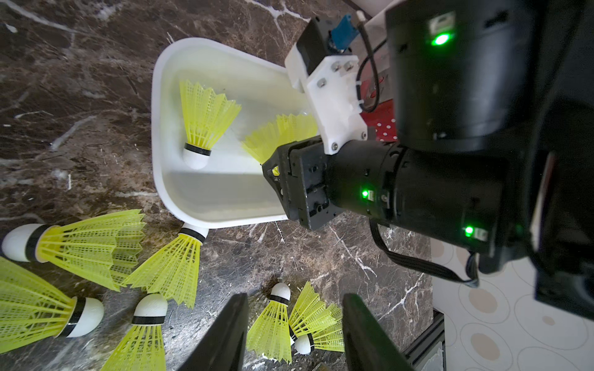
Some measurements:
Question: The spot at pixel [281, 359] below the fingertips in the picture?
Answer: yes

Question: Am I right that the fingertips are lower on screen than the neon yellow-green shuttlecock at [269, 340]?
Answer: no

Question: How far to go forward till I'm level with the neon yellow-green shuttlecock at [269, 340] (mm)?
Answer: 74 millimeters

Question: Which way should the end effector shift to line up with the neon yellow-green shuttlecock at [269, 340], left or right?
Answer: left

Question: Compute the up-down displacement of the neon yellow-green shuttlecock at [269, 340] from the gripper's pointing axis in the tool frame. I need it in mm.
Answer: 168 millimeters down

